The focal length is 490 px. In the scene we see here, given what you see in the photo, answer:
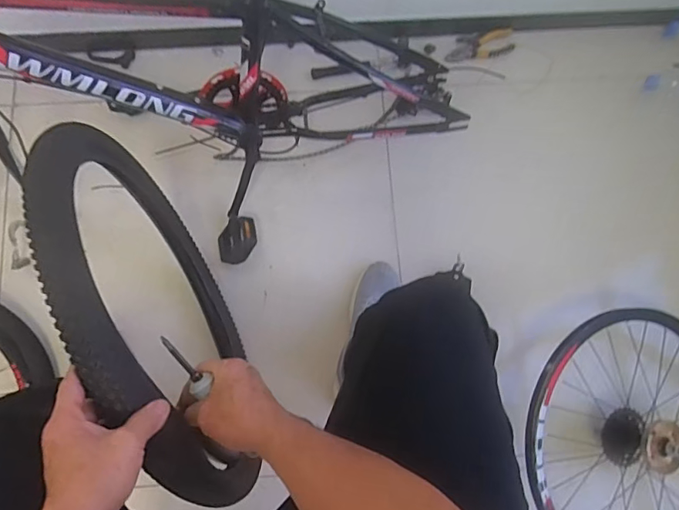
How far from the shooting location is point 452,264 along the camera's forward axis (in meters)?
0.94

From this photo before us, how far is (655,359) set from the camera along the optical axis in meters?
0.83

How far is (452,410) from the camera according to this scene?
45.0cm

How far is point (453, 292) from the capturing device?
466 mm

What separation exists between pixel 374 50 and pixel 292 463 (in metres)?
0.96

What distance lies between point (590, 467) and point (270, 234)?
0.74 m

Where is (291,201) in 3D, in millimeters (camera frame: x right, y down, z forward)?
(-99, -107, 1035)

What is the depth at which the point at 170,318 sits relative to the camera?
3.386 ft

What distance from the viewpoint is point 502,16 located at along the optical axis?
1090 mm

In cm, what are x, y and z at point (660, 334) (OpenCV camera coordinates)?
(54.6, 13.7, 81.5)

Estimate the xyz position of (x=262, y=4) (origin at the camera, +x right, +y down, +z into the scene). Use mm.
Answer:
(-106, -341, 711)

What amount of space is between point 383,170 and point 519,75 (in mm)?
358

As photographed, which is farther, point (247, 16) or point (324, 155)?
point (324, 155)

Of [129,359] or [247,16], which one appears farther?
[247,16]

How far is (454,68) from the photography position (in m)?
1.09

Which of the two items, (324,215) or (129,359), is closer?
(129,359)

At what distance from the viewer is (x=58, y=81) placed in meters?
0.74

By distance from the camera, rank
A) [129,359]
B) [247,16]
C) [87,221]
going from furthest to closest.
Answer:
[87,221] → [247,16] → [129,359]

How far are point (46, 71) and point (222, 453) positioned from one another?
0.60m

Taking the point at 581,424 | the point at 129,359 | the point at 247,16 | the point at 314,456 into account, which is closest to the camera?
the point at 314,456

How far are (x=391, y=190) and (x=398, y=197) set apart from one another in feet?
0.07

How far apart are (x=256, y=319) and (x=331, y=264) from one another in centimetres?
19.2

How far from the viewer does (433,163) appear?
969 millimetres
